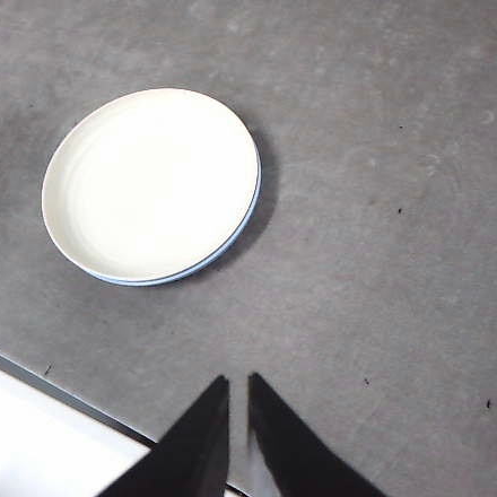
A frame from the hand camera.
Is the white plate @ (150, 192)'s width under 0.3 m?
Yes
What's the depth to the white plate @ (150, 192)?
48.8 cm from the camera.
